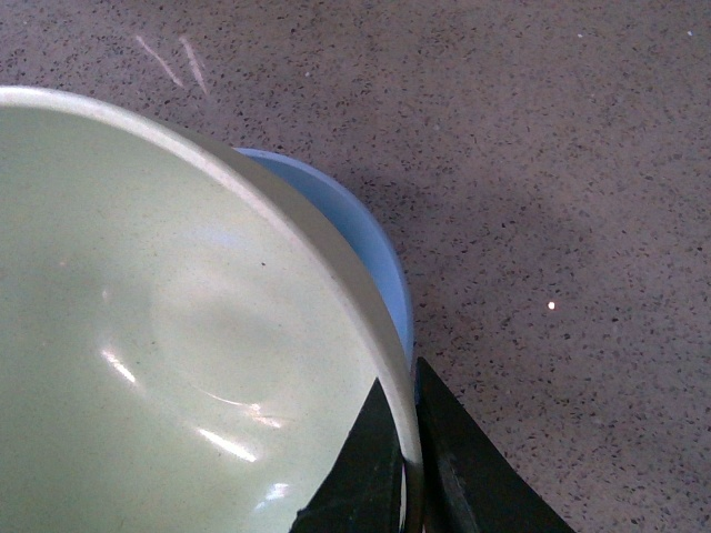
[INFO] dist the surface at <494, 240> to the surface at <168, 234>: 15.5 cm
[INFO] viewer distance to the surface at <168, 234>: 12.3 cm
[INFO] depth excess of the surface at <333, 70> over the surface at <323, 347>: 11.4 cm
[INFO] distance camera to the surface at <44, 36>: 23.9 cm
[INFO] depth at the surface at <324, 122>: 23.0 cm
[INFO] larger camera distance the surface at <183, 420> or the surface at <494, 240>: The surface at <494, 240>
